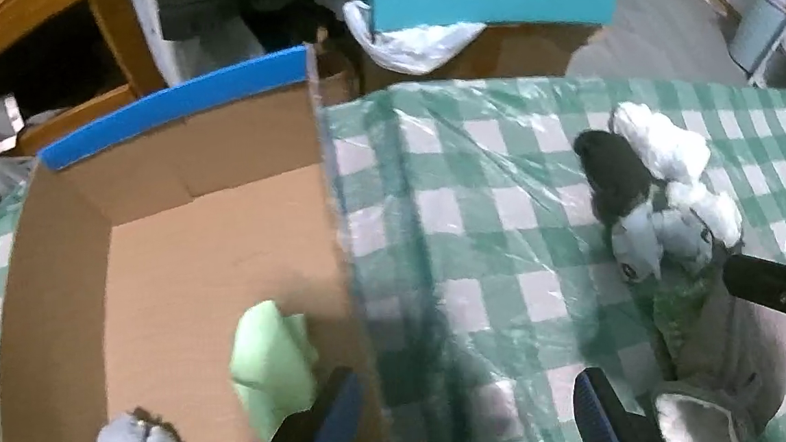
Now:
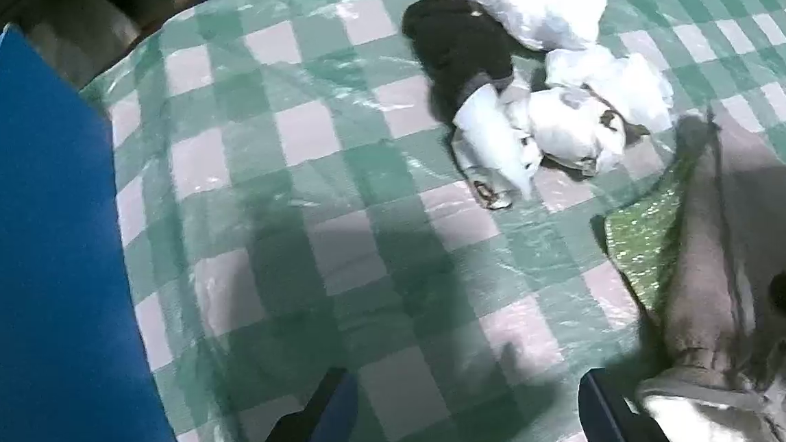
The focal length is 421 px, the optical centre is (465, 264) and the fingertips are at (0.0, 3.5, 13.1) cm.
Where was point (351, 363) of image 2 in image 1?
[542, 367]
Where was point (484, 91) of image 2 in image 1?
[642, 207]
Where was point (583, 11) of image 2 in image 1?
[696, 159]
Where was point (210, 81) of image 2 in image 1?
[440, 150]
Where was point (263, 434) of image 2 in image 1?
[487, 406]
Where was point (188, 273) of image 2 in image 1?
[434, 287]
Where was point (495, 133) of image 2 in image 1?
[646, 235]
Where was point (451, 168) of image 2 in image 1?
[607, 252]
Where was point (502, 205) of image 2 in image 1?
[637, 282]
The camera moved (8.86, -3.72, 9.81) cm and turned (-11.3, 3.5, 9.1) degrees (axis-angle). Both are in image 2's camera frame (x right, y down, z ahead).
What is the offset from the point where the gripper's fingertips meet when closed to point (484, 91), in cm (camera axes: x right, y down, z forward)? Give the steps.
Match in image 1: (642, 207)
Lens distortion: too large to triangulate
Depth ~ 17.5 cm
Right of the camera ~ 0.8 cm
Down from the camera ~ -7.7 cm
Offset = (right, down, depth) - fingertips = (0.8, -7.7, 17.5) - (0.0, 3.5, 13.1) = (0.8, -11.2, 4.4) cm
Between the fingers? no
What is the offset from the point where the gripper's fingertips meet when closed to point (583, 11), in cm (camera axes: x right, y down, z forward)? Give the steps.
Match in image 1: (696, 159)
Lens distortion: too large to triangulate
Depth ~ 19.2 cm
Right of the camera ~ 6.4 cm
Down from the camera ~ -13.7 cm
Offset = (right, down, depth) - fingertips = (6.4, -13.7, 19.2) - (0.0, 3.5, 13.1) = (6.4, -17.2, 6.1) cm
Between the fingers? no
